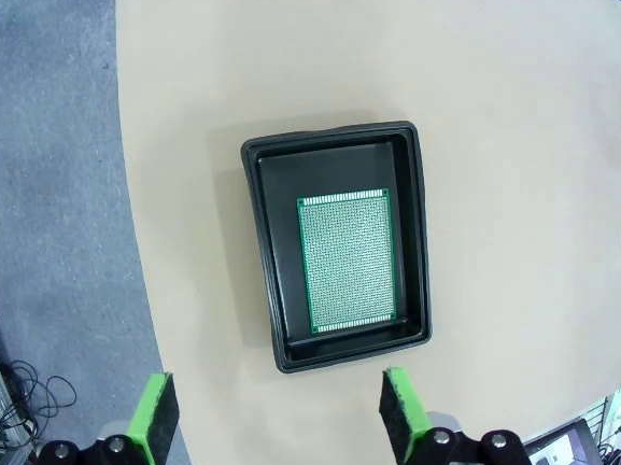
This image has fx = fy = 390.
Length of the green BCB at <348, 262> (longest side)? 0.117 metres
